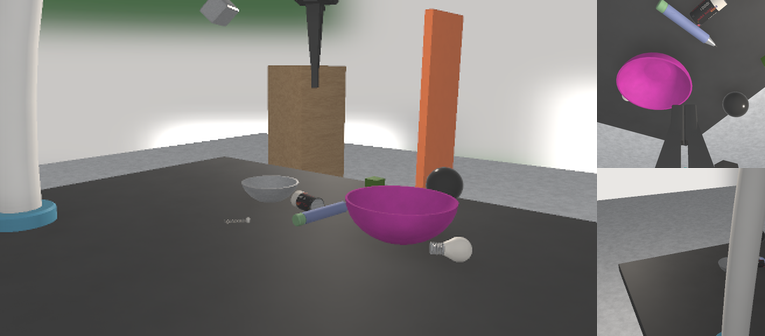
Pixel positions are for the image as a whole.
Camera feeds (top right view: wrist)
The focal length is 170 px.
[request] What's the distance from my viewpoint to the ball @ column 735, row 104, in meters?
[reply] 0.362 meters from the camera.
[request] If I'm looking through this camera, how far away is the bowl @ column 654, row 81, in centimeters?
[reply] 37.4 centimeters, roughly.
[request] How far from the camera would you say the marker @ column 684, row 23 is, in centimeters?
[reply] Looks like 26.8 centimeters.
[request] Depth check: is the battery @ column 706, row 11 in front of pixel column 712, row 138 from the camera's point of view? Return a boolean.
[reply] True
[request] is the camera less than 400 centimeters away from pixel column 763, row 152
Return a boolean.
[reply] True
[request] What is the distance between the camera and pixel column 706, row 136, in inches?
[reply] Around 79.4 inches.
